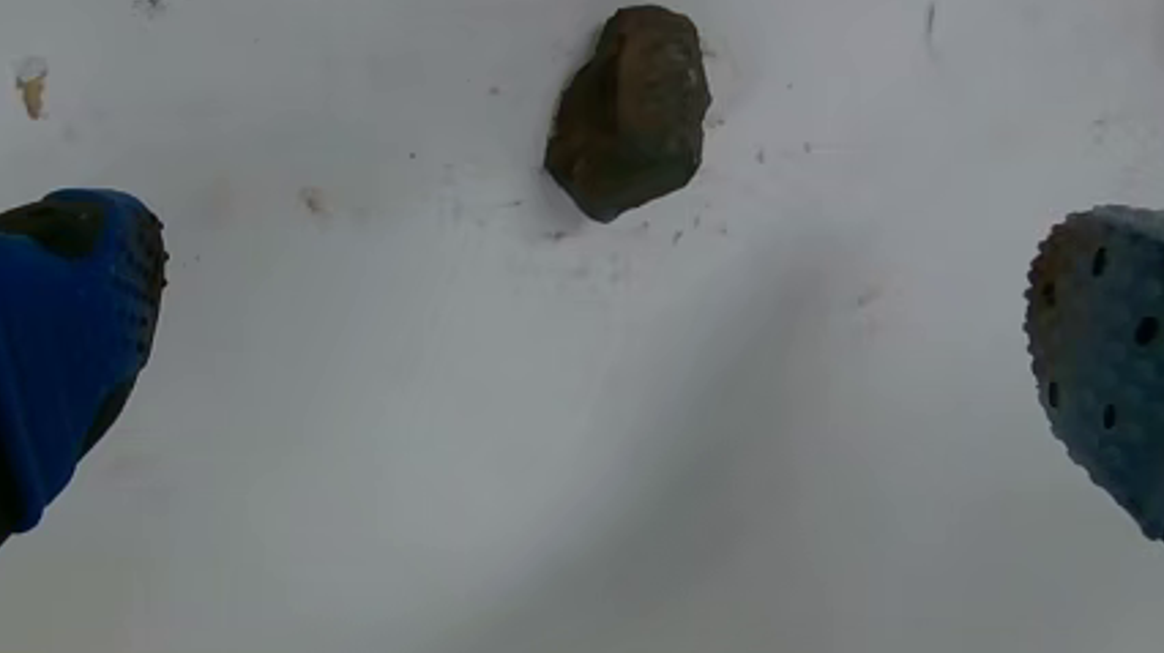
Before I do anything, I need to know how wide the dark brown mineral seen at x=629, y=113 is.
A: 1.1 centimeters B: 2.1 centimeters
B
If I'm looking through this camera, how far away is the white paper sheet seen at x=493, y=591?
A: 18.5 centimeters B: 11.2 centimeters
A
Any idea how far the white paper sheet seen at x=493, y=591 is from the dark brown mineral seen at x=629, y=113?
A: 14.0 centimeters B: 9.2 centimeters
B
